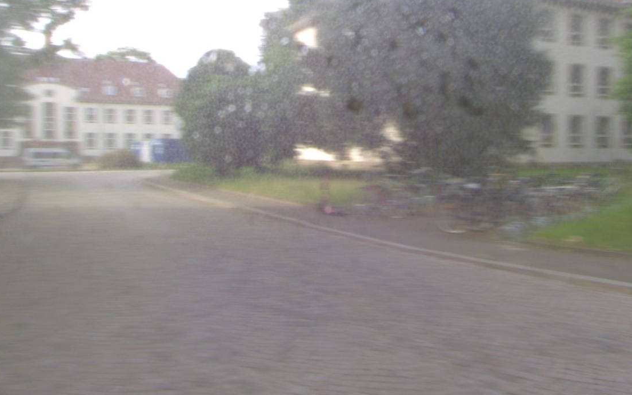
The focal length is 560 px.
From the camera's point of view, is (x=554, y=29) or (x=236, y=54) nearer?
(x=236, y=54)

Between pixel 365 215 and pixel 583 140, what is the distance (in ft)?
104

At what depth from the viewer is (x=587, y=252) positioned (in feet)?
29.5

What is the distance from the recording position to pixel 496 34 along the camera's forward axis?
2320cm

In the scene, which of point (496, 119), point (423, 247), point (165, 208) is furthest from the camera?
point (496, 119)

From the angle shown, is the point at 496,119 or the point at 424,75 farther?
the point at 496,119

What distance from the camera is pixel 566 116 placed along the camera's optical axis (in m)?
39.4

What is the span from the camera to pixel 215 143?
1060 inches

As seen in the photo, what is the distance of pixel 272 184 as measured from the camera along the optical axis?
21.5 meters

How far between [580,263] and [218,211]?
32.4ft

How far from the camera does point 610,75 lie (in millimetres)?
41222

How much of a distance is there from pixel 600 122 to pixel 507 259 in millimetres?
39215

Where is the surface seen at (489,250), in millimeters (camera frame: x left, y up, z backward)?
(-2874, -830, -9433)

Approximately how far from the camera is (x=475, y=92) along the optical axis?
1935 cm

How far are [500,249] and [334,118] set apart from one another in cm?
1238

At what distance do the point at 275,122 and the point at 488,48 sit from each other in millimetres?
12217

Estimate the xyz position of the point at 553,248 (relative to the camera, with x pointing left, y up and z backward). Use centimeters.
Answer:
(-392, -81, -942)

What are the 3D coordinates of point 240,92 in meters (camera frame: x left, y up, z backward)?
(3.72, 4.94, -27.23)

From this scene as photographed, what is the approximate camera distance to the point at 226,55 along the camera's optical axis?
2908 centimetres

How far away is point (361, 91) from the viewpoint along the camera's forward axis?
19.5m

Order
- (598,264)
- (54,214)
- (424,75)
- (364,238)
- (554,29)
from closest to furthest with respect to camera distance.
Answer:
(598,264), (364,238), (54,214), (424,75), (554,29)

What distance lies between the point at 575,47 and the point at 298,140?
2263cm

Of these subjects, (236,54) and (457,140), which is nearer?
(457,140)
